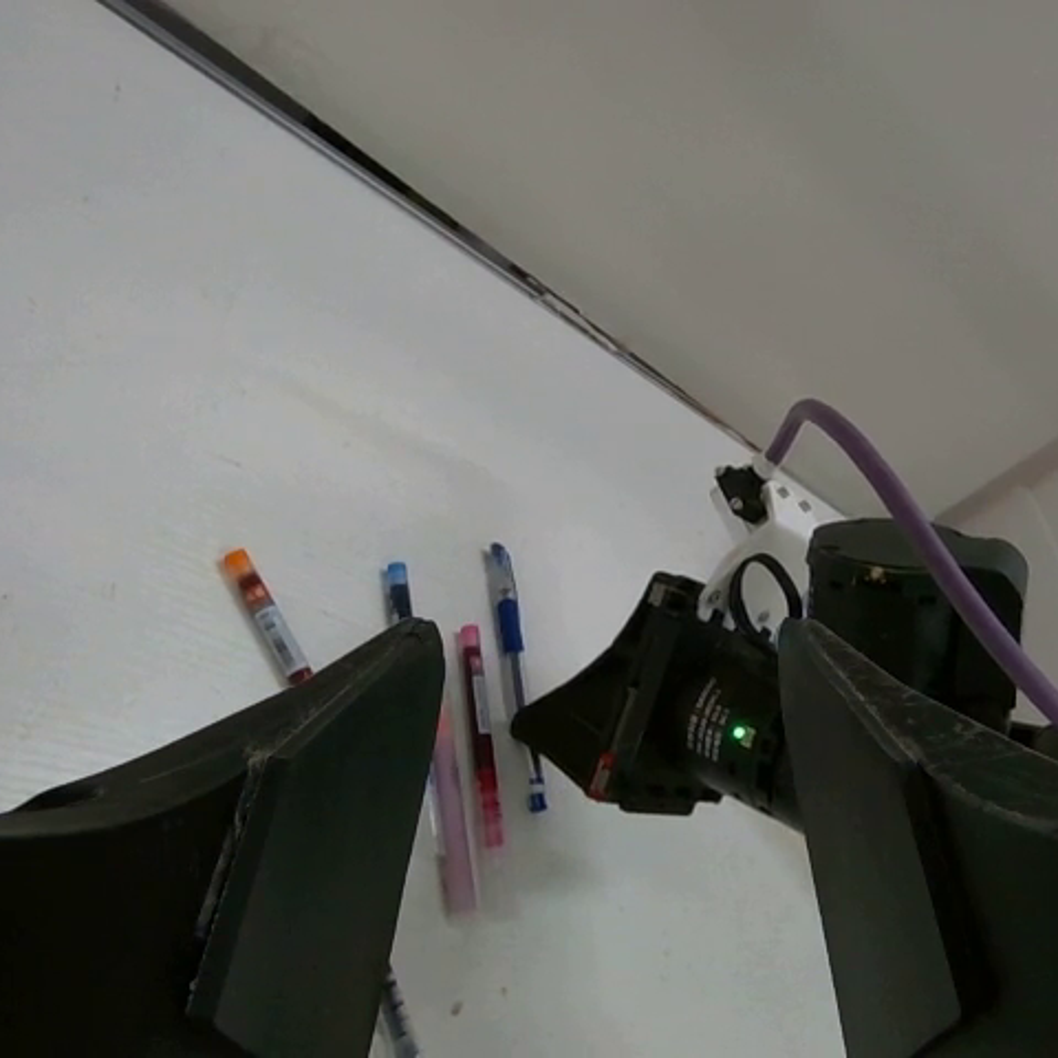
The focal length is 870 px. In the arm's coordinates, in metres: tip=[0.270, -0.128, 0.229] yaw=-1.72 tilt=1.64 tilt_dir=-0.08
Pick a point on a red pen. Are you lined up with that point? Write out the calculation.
Red pen: pixel (481, 721)
Spot straight below the gripper: (128, 959)
Gap right in the picture ≈ 0.110 m
Gap up in the picture ≈ 0.133 m
Picture right, in the arm's axes = (cos(yaw), sin(yaw)) = (cos(-1.72), sin(-1.72)) = (-0.149, -0.989)
Picture up, in the arm's axes = (-sin(yaw), cos(yaw)) = (0.989, -0.149)
Move = gap right × picture right + gap up × picture up = 0.110 × (-0.149, -0.989) + 0.133 × (0.989, -0.149) = (0.115, -0.129) m
Goal = tip + move = (0.270, -0.128) + (0.115, -0.129) = (0.385, -0.257) m
Length of the move = √(0.115² + (-0.129)²) = 0.173 m
Lined up (within 0.02 m)? 0.173 ≥ 0.02, so no
